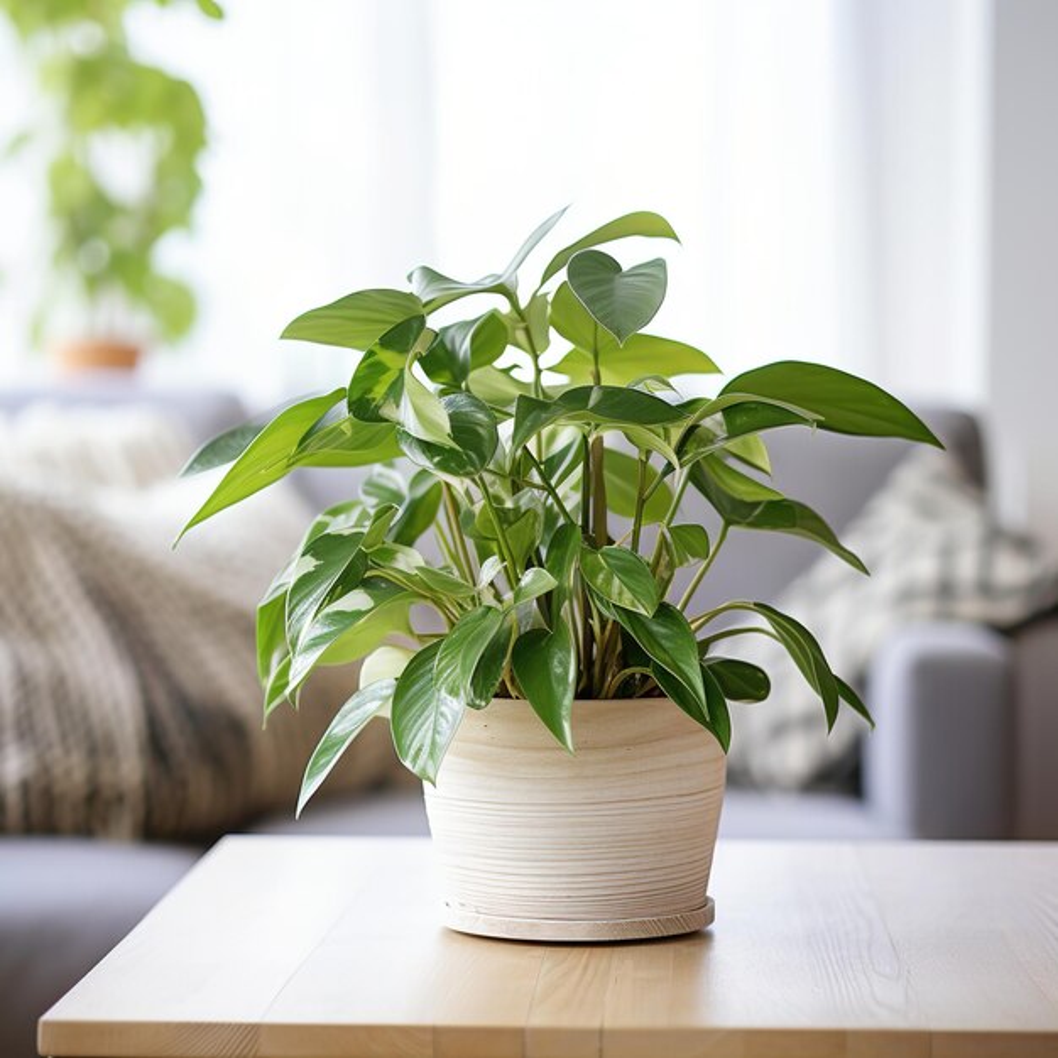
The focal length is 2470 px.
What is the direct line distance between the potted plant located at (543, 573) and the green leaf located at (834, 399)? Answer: ~19.7 cm
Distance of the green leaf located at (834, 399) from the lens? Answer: The camera is 137.1 cm from the green leaf located at (834, 399).
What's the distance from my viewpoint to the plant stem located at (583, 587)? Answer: Approximately 139.5 cm.
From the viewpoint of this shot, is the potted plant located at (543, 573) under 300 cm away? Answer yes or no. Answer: yes
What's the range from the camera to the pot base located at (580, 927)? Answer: Close to 136.6 cm.
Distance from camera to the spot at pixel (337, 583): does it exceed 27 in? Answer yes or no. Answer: yes
